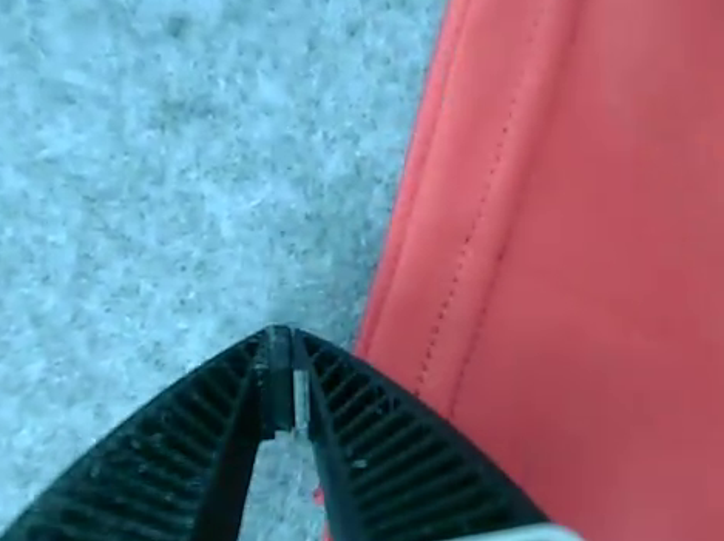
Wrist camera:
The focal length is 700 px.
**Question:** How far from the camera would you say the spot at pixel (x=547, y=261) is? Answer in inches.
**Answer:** about 5.0 in

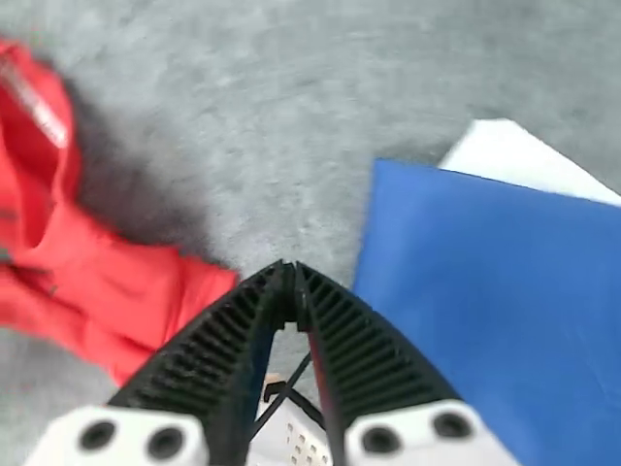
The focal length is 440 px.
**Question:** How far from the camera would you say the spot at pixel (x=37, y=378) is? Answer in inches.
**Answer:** about 11.6 in

